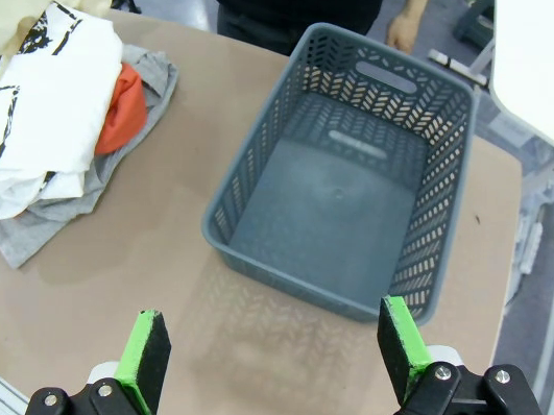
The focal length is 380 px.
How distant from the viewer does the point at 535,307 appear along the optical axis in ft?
4.488

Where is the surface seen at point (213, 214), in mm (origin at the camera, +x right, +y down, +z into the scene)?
(-57, 6, 334)

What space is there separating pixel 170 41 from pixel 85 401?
58.1cm

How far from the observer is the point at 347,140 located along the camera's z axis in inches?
19.93

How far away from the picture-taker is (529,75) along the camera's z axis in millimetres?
624

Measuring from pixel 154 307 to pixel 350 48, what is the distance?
390 millimetres

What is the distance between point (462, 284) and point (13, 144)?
57.8 centimetres

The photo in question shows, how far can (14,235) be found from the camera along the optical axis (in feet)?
1.347

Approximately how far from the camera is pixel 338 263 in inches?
17.47

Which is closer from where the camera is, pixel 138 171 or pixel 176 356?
pixel 176 356

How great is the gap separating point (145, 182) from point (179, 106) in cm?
12.3

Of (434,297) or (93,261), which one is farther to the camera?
(93,261)

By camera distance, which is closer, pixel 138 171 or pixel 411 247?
pixel 411 247

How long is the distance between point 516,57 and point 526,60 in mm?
28

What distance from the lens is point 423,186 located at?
477 mm

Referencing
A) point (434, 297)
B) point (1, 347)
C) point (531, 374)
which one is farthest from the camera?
point (531, 374)

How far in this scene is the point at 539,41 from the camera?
0.683m

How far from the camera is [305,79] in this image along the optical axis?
50.6 cm

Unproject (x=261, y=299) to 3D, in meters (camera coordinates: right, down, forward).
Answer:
(-0.018, 0.105, 0.425)

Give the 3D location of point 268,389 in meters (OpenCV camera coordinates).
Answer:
(-0.010, 0.203, 0.390)

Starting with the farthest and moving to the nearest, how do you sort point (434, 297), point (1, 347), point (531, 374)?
1. point (531, 374)
2. point (1, 347)
3. point (434, 297)

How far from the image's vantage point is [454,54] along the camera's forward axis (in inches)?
71.63

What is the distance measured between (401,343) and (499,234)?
46.3cm
